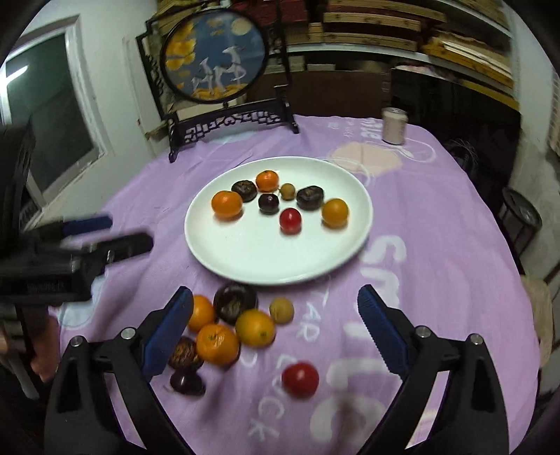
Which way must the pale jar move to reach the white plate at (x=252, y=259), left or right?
left
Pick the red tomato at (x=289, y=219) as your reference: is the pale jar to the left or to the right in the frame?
right
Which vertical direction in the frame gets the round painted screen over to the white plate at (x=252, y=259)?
down
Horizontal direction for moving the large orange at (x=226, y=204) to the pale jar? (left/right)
right
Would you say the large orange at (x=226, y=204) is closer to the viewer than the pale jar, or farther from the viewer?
closer
